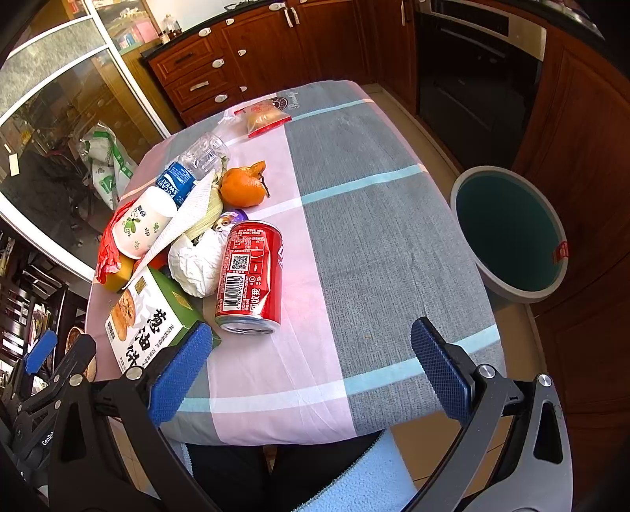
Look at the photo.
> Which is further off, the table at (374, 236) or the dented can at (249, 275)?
The table, by depth.
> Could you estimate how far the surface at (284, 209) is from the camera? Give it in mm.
I'd say 283 millimeters.
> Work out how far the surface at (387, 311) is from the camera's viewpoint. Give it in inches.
About 7.9 inches from the camera.
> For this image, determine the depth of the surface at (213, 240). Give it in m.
Looks like 0.224 meters.
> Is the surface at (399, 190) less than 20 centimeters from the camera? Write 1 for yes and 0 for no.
0
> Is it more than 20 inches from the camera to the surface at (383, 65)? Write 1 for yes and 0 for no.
1
